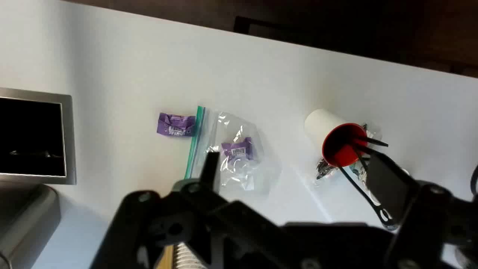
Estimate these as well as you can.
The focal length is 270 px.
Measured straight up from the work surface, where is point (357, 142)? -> 3.0 in
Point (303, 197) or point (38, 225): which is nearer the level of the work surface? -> Point (303, 197)
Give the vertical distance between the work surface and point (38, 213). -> 2.6 in
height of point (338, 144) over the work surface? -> 2.3 in
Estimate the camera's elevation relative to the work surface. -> 20.3 in
